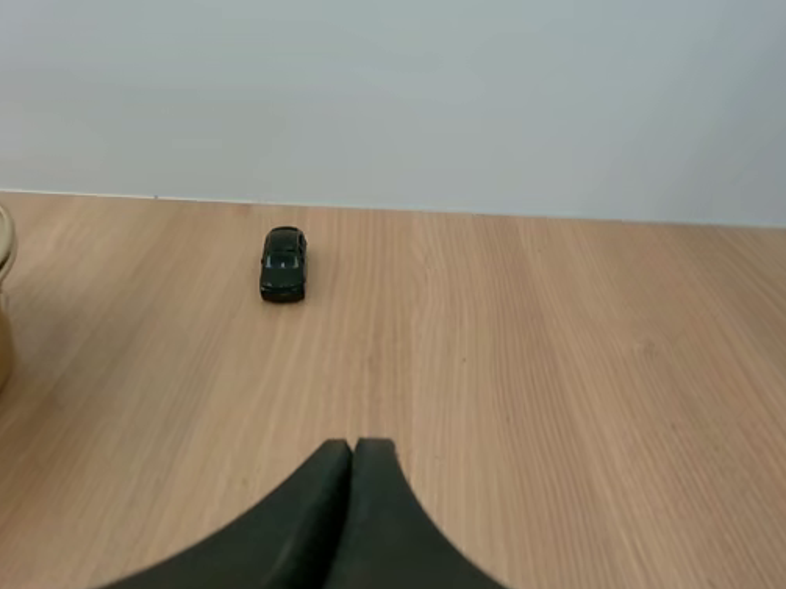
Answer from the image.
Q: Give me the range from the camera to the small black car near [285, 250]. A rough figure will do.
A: 39cm, roughly.
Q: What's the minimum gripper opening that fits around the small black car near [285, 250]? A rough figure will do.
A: My estimate is 3cm.
